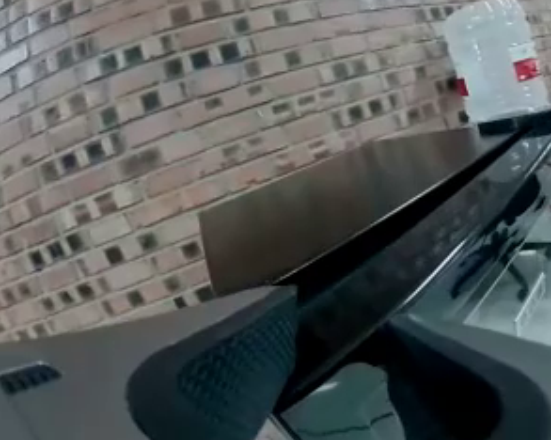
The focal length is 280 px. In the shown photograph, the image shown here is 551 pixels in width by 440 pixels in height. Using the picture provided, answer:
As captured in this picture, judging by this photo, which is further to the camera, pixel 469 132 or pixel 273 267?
pixel 469 132

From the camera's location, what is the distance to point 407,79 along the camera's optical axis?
0.703 meters

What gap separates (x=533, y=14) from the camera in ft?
2.281

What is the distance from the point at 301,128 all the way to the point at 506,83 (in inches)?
22.33

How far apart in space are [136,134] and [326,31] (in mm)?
550

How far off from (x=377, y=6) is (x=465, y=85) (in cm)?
35.5

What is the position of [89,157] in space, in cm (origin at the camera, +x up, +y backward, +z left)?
(13.0, -64.8, 45.4)

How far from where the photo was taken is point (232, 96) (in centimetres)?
65.8

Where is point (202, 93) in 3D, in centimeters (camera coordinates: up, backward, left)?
(29.4, -64.7, 18.6)

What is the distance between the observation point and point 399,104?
0.719 meters

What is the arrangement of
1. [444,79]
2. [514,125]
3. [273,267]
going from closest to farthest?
[273,267]
[514,125]
[444,79]

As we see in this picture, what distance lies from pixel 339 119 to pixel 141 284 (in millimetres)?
671

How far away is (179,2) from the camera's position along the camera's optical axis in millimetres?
579

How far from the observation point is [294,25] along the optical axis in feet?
2.060

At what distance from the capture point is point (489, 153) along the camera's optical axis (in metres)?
0.196

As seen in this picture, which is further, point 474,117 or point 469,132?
point 474,117

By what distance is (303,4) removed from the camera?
61.4 centimetres
